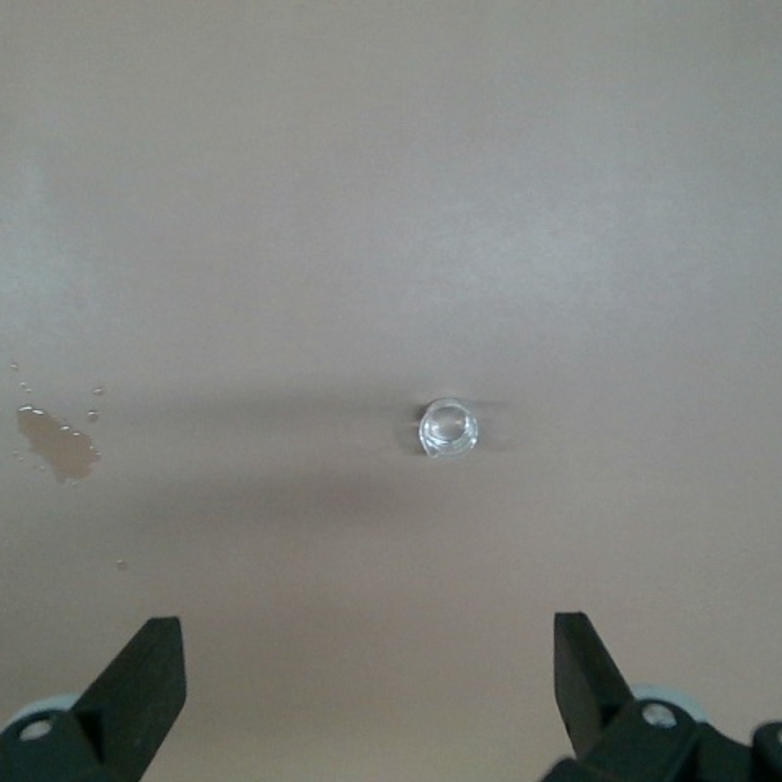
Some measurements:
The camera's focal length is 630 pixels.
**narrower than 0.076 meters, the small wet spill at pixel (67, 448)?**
yes

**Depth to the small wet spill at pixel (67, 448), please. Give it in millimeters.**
~624 millimeters

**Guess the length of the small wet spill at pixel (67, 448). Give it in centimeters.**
~9 centimeters

